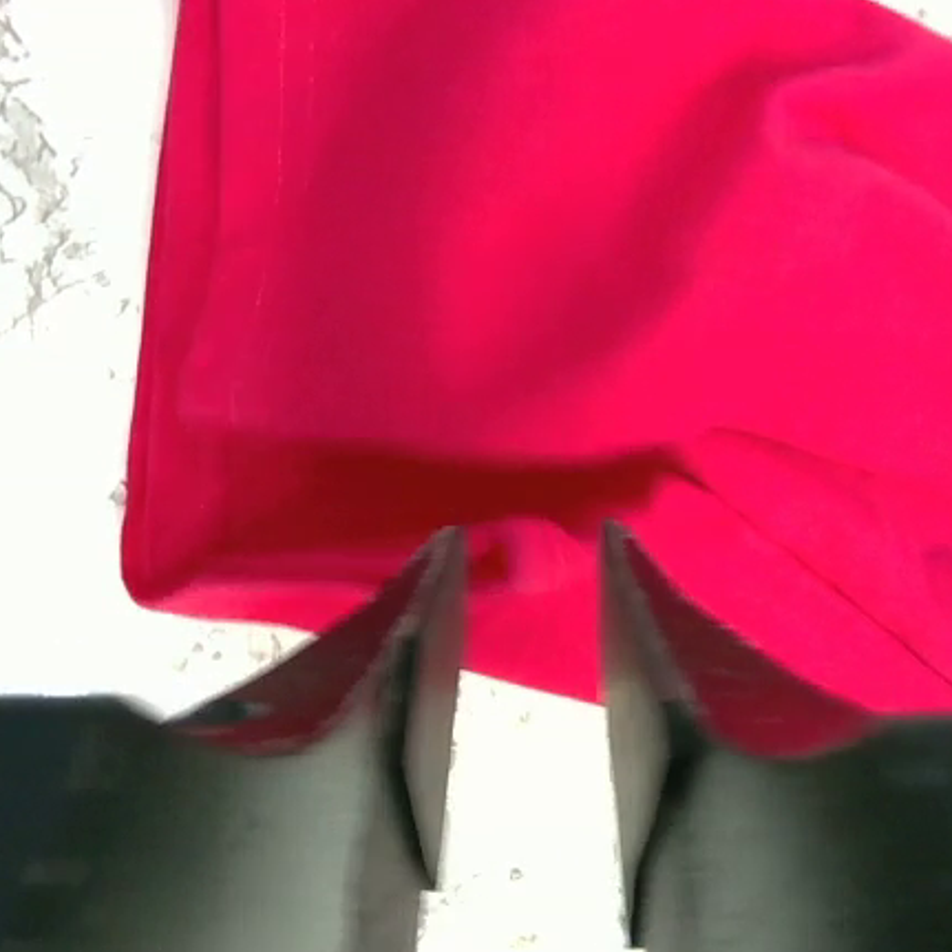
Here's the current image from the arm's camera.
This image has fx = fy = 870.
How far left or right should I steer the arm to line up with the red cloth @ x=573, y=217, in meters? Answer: 0.012 right
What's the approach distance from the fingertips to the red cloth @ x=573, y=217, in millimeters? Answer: 119
